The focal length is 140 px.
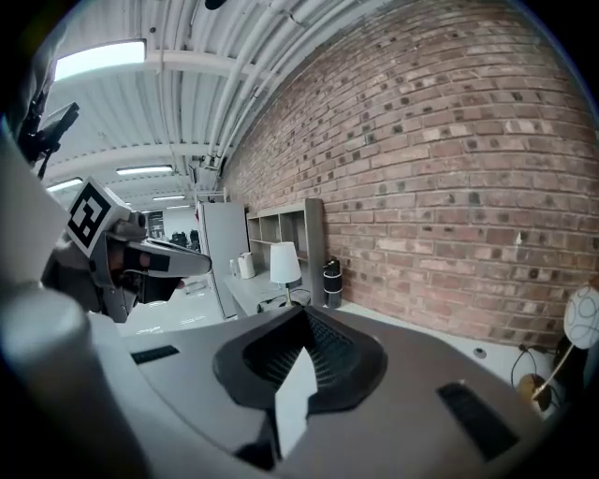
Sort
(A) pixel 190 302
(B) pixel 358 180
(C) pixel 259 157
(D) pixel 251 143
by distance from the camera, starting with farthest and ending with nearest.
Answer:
(A) pixel 190 302 → (D) pixel 251 143 → (C) pixel 259 157 → (B) pixel 358 180

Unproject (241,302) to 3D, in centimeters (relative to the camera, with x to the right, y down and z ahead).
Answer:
(-38.7, 40.4, 81.8)

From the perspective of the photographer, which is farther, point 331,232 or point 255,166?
point 255,166

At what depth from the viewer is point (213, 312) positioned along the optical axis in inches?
68.73

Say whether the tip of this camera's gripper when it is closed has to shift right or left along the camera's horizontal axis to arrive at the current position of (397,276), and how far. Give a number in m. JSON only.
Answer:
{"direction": "right", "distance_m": 0.397}

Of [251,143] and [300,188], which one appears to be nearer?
[300,188]

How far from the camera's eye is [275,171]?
1.120 metres

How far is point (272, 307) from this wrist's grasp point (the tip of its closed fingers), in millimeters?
754

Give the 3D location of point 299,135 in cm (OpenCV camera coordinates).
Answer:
(-2.6, -70.1, 83.6)

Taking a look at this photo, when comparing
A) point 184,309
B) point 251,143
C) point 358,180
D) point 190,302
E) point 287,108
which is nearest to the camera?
point 358,180

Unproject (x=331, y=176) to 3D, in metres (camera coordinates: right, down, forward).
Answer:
(0.151, -0.328, 0.701)

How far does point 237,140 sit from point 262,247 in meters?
1.791

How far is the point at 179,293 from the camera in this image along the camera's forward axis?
2228 millimetres

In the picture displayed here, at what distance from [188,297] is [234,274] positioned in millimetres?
1911

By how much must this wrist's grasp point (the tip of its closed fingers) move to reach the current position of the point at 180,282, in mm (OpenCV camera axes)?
(-182, 14, 68)

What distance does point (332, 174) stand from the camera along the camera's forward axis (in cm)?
69.4

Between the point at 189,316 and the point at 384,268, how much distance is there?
2484 mm

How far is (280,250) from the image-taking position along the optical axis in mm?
644

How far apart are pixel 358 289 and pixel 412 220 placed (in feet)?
1.355

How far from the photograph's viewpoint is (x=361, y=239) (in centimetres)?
62.7

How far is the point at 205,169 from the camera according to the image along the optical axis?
2547 mm

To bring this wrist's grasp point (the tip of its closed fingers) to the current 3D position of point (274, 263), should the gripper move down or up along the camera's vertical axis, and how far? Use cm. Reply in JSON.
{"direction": "down", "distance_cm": 6.1}

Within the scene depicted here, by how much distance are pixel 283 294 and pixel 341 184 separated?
2.470 feet

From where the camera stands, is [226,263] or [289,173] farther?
[226,263]

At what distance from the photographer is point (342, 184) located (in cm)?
66.2

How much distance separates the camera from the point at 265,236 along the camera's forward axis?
1.139 meters

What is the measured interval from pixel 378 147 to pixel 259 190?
3.940 ft
